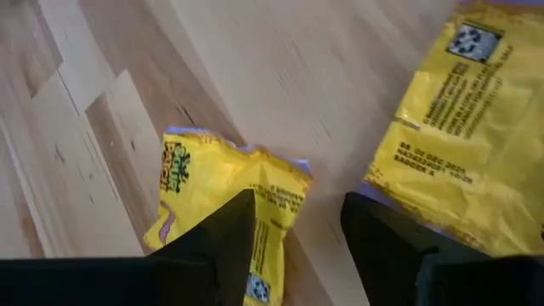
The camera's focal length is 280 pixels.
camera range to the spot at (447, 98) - 8.4cm
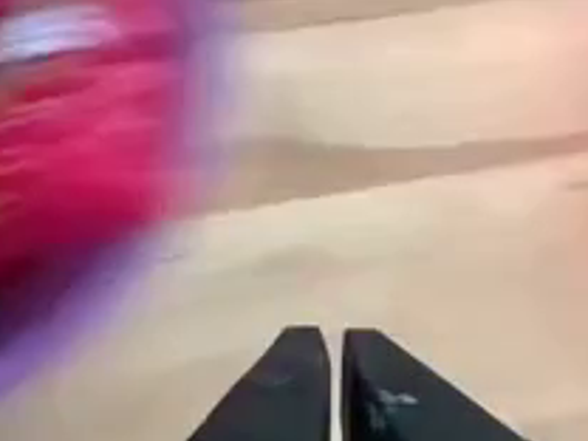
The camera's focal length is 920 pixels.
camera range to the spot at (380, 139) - 31.0cm
